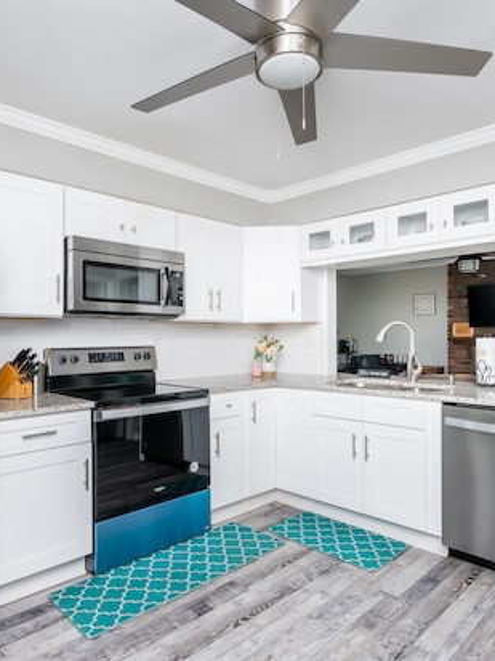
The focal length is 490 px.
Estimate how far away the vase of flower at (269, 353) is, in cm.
417.2
